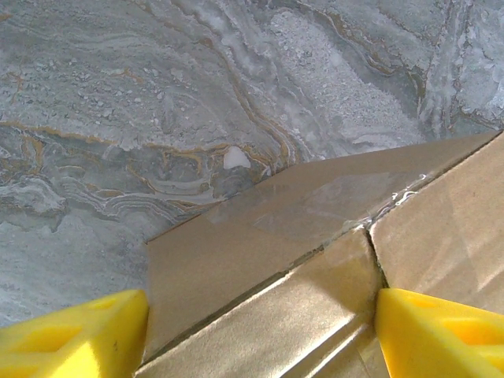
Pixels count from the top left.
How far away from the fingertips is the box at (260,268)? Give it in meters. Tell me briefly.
Around 0.015 meters, I'd say.
